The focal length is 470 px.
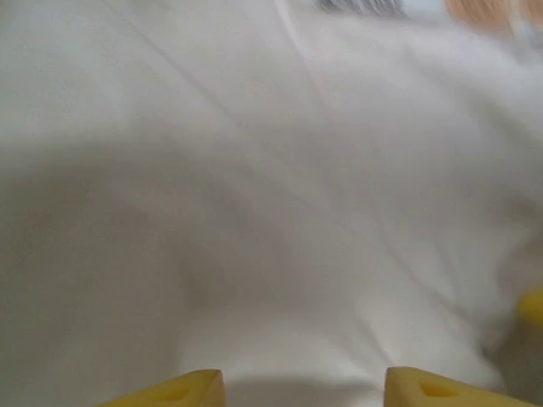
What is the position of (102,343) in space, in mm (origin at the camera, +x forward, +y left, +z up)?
(144, 51, -43)

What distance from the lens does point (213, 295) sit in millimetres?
155

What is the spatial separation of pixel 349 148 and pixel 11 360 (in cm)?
13.3

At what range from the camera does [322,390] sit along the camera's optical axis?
0.16 m

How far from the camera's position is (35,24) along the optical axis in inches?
6.06

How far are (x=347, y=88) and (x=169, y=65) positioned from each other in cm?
7.0

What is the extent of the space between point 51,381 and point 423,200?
147 mm

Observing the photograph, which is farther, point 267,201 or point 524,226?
point 524,226

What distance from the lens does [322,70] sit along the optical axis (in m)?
0.19

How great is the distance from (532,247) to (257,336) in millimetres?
134

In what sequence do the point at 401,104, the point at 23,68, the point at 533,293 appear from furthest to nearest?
the point at 401,104, the point at 533,293, the point at 23,68

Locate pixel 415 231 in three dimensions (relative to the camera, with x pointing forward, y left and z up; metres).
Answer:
(0.186, -0.059, -0.011)

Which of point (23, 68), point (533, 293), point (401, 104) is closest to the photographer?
point (23, 68)

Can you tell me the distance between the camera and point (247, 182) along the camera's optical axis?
0.550 ft

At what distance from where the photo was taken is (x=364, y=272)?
6.86 inches

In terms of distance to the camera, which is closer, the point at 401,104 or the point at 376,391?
the point at 376,391

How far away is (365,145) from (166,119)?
77mm

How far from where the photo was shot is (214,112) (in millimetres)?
168

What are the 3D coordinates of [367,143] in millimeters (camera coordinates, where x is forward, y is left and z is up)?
(187, -39, 24)

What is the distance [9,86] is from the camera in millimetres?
149

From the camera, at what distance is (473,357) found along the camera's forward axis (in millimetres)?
183

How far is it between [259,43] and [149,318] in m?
0.11

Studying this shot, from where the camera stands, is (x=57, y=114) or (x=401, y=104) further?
(x=401, y=104)
